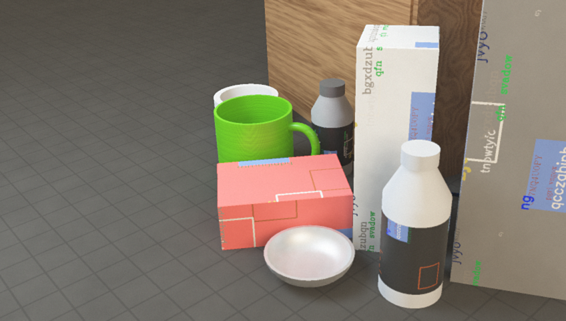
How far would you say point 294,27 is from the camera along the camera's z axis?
0.820 m

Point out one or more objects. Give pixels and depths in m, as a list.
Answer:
- bottle [334,122]: 0.661 m
- box [388,114]: 0.492 m
- mug [257,135]: 0.632 m

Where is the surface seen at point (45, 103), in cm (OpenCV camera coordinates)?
(-39.9, -9.6, 96.0)

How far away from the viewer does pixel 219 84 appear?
100.7 centimetres

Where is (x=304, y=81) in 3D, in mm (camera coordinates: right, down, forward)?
(31, -116, 834)

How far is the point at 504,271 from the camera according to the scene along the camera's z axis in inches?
19.57

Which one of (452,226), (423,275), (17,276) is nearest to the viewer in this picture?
(423,275)

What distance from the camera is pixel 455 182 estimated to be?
67.6cm

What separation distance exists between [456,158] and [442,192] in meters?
0.246

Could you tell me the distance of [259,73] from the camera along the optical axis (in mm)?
1049

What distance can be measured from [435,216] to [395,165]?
3.06 inches

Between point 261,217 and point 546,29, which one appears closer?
point 546,29

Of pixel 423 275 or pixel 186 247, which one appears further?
pixel 186 247

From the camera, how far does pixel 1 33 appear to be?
1.392 m

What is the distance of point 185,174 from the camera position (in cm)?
72.1

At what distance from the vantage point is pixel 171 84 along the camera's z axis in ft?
3.336

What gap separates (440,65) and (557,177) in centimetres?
20.7

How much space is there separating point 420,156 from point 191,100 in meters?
0.574
